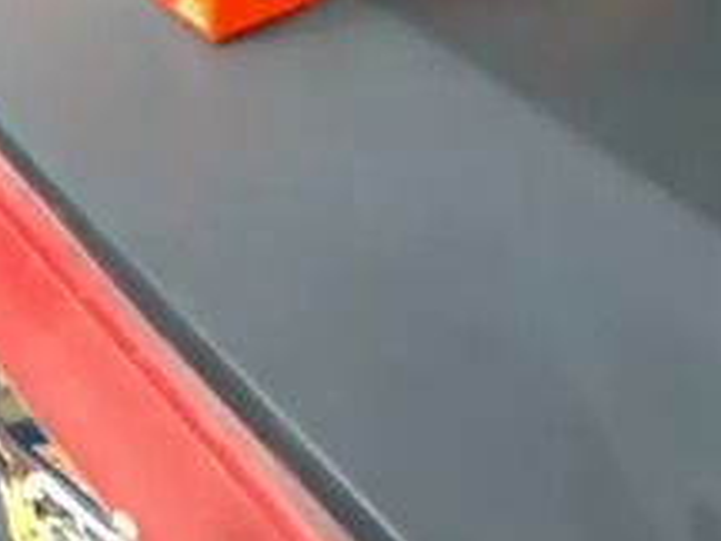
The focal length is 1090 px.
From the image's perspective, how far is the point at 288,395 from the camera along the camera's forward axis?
254mm

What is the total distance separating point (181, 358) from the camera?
0.896 feet

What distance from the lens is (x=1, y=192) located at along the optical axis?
11.94 inches

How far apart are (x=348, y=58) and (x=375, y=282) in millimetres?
91

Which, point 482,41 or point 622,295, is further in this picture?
point 482,41

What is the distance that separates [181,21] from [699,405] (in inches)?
7.56

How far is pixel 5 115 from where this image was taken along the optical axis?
0.309 m

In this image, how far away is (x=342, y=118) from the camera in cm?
31.7

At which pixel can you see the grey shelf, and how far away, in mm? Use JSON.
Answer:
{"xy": [582, 285], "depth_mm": 281}

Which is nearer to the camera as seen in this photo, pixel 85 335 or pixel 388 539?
pixel 388 539

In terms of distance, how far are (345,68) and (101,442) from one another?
133 mm

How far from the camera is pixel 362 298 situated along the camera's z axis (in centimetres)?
27.4

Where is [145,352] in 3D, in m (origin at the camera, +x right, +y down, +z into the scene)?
(-0.055, 0.021, 0.273)

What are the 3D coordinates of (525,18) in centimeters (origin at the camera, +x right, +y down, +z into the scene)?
(5.2, -8.2, 35.7)

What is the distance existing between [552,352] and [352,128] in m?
0.091

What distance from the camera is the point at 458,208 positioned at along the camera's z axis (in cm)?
29.6

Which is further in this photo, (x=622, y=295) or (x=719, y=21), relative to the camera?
(x=719, y=21)

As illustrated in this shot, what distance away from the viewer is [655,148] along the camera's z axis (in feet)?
1.044
